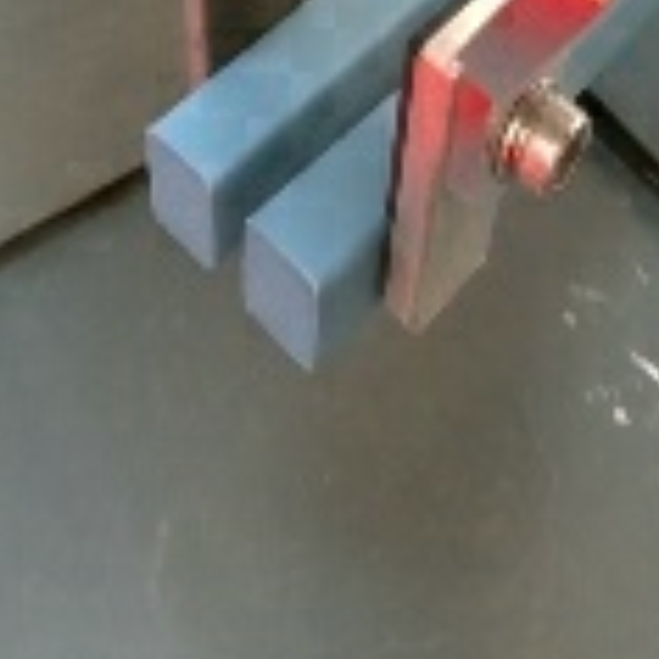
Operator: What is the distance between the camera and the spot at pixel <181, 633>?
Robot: 0.211 m
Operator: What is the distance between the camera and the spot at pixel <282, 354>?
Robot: 0.252 m
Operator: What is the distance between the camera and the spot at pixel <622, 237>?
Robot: 0.276 m
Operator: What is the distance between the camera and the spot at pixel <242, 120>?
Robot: 0.136 m
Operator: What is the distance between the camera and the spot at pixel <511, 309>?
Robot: 0.261 m
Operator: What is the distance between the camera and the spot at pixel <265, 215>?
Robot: 0.129 m
